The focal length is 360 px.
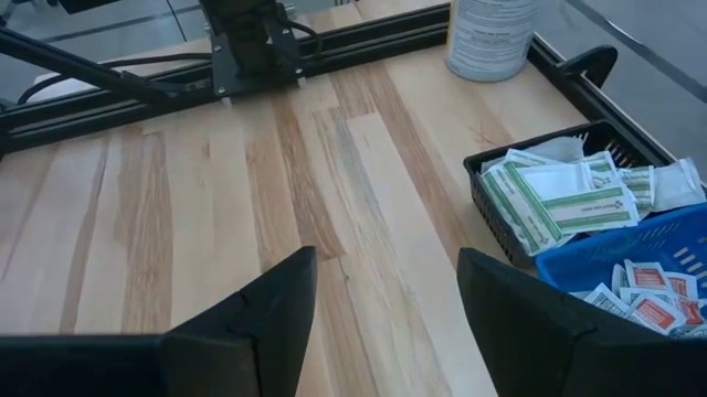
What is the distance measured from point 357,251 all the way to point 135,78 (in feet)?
1.211

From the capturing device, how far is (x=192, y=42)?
0.602 metres

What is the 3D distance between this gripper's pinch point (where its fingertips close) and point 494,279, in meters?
0.034

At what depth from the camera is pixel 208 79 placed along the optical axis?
49.8 cm

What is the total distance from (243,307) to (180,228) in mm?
356

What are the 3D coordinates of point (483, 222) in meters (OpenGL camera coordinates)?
(0.128, -0.022, -0.354)

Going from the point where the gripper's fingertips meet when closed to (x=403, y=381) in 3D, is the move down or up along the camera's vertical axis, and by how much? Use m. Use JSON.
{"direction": "down", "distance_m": 0.124}

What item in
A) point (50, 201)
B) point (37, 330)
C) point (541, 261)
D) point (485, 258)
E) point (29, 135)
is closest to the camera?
point (485, 258)

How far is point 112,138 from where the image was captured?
479 mm

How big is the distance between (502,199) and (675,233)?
14.0 cm

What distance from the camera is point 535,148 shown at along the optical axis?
0.324 m

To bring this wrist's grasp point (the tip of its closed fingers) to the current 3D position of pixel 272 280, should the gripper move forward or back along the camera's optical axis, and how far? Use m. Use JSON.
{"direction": "back", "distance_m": 0.029}

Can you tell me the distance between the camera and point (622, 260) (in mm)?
303

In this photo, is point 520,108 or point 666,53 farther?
point 666,53

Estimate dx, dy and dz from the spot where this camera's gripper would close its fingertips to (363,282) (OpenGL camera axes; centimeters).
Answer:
(-0.1, -5.8, -22.1)

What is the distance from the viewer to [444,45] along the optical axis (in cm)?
52.9

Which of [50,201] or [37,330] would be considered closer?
[37,330]

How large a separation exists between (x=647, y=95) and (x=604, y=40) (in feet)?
1.511

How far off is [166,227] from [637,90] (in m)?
2.033

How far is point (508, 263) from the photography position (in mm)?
325

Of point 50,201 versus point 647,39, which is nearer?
point 50,201

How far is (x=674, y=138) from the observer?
1457mm

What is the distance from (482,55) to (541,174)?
8.14 inches

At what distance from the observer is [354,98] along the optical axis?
479 mm

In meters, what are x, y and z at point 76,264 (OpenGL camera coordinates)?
(-0.289, -0.066, -0.369)

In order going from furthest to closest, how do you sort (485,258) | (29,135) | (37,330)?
(29,135) → (37,330) → (485,258)

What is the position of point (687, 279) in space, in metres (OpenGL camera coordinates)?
(0.276, -0.066, -0.293)
